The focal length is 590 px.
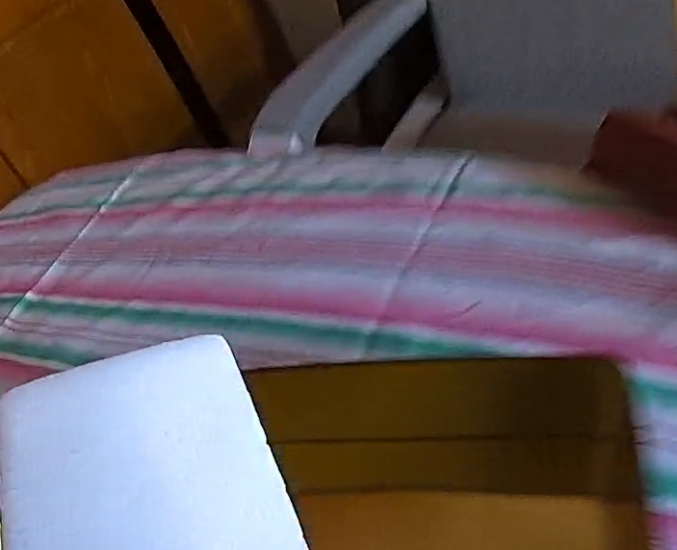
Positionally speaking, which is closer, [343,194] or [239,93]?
[343,194]

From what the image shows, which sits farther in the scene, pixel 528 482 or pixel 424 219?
pixel 424 219

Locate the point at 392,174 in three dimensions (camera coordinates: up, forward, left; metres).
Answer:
(0.072, 0.417, -0.040)

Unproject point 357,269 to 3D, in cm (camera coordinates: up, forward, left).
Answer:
(0.4, 35.1, -1.1)

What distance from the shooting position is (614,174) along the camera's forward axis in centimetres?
35.0

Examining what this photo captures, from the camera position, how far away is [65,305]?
0.430 m

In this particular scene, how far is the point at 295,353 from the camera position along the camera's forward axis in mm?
314

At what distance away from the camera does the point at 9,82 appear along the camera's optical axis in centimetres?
78.0

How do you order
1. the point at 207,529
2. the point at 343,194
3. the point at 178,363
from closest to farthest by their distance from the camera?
the point at 207,529 < the point at 178,363 < the point at 343,194

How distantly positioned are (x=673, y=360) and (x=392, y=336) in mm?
144

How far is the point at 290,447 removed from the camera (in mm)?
266

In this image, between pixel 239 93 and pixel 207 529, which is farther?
pixel 239 93

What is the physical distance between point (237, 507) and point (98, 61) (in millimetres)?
994

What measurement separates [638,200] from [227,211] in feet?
0.960

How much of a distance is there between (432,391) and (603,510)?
85mm

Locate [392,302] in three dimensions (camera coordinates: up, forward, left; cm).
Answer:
(-1.4, 32.2, -2.9)

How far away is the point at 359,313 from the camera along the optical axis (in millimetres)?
323

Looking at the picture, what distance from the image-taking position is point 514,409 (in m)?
0.222

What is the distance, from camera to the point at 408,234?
0.363m

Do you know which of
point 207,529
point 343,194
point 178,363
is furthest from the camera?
point 343,194

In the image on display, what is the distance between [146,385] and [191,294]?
26.9cm

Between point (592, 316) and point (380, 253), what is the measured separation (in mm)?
131

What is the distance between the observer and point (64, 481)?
10.2 centimetres
